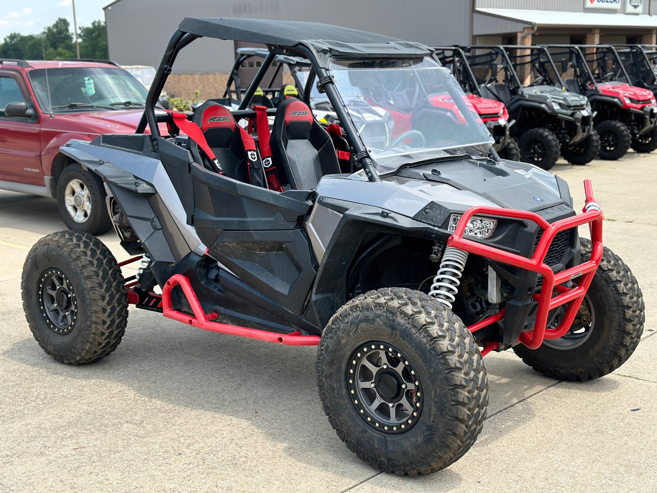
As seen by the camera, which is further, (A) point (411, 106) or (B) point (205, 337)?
(B) point (205, 337)

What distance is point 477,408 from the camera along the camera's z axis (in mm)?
3311

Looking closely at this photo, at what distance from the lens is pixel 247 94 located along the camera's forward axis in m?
5.63

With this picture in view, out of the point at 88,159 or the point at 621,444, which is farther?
the point at 88,159

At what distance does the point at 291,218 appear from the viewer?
157 inches

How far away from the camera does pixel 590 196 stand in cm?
405

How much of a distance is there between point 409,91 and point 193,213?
1408 mm

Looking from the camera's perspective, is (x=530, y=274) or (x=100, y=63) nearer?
(x=530, y=274)

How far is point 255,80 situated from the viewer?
5.57 m

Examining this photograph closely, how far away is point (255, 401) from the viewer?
4.36 metres

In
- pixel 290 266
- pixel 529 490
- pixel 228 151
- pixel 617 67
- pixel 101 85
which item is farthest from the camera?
pixel 617 67

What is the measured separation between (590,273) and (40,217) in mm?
7918

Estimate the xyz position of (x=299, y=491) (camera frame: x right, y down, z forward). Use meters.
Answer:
(-0.13, 1.06, 3.38)

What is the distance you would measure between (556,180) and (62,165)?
6.48 m

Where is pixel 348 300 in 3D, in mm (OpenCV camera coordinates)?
(105, 285, 4145)

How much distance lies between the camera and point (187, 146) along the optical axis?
464cm

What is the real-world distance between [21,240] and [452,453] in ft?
21.9

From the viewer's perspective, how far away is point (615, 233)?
28.5 ft

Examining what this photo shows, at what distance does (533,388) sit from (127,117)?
248 inches

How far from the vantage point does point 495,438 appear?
3885 mm

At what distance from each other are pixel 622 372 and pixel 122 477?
9.84ft

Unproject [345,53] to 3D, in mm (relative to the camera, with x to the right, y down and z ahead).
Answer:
(87, -992, 3998)

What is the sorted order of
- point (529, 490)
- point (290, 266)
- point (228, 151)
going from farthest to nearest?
point (228, 151), point (290, 266), point (529, 490)
